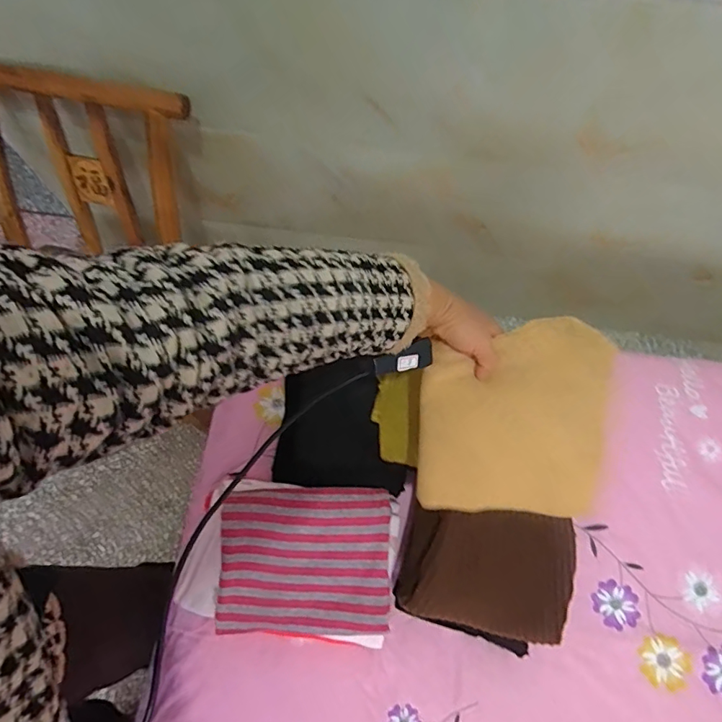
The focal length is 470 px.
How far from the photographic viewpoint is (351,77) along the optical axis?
0.807 meters

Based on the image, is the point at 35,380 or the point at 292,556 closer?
the point at 35,380

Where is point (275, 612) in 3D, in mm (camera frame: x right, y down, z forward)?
(-102, 301, 566)

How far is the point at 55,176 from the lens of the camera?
1014 mm

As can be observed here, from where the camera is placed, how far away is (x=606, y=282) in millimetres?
1144

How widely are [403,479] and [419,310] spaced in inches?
13.61

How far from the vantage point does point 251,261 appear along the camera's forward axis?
31.2cm

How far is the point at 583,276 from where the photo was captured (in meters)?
1.125

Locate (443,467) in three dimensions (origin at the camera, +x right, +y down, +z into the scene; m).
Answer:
(0.090, 0.116, 0.518)

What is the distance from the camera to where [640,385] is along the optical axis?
0.757 meters

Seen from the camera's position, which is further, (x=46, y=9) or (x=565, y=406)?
(x=46, y=9)

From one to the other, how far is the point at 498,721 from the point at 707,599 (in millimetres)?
340

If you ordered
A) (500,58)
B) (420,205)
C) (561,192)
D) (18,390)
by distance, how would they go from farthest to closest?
1. (420,205)
2. (561,192)
3. (500,58)
4. (18,390)

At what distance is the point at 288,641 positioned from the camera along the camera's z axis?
0.638m

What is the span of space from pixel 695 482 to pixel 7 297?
2.781 ft

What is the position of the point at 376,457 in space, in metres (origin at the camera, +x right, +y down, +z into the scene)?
(0.022, 0.135, 0.659)

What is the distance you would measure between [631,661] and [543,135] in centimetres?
84.0

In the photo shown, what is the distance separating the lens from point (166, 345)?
0.794ft

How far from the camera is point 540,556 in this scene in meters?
0.565

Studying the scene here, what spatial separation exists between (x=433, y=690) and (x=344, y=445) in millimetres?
347

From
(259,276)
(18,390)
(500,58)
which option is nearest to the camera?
(18,390)

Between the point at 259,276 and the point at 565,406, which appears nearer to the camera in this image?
the point at 259,276

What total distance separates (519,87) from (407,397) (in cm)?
55.6
